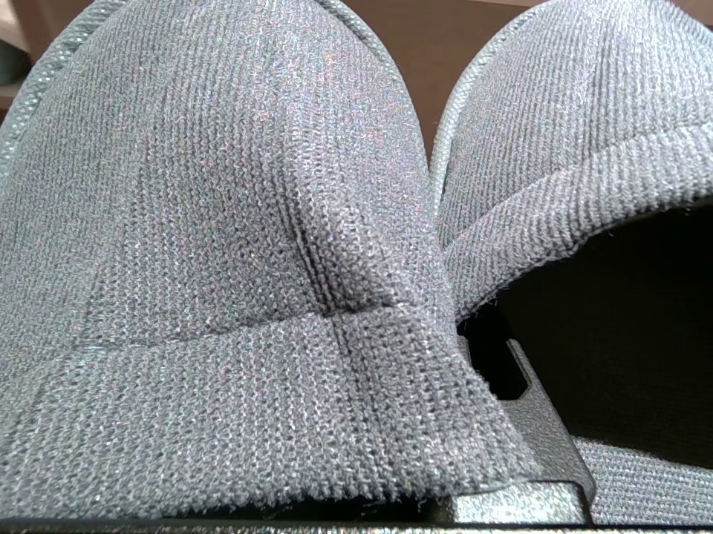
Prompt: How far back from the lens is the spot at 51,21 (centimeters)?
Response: 61.2 cm

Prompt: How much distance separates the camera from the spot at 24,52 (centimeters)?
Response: 69.8 cm

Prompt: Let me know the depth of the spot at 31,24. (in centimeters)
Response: 61.6 cm

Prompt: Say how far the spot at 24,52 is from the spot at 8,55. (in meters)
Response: 0.020 m

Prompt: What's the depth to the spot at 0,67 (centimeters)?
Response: 68.8 cm

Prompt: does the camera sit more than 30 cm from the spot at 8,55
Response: Yes

